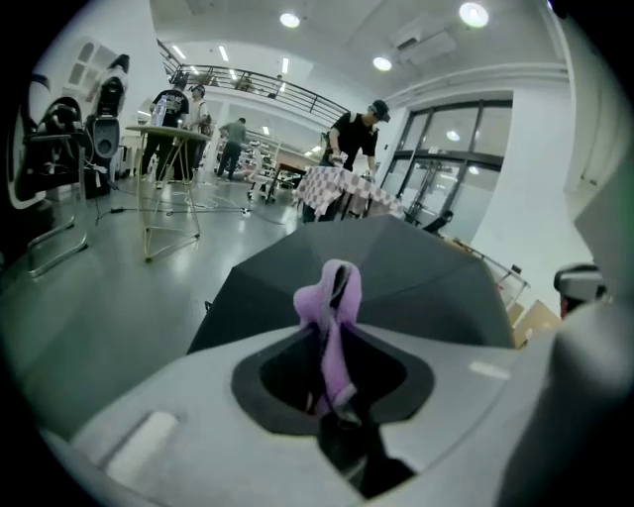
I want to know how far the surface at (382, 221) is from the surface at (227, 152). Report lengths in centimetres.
Somewhere around 430.8 centimetres.
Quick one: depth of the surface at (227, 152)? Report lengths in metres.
Its depth is about 2.941 metres.
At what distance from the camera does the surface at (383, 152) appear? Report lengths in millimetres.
About 4355 millimetres.
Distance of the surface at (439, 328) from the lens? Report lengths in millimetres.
That's 169 millimetres.
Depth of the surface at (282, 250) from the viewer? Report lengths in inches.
Looks like 15.1 inches.
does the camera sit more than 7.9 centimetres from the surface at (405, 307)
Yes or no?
Yes.
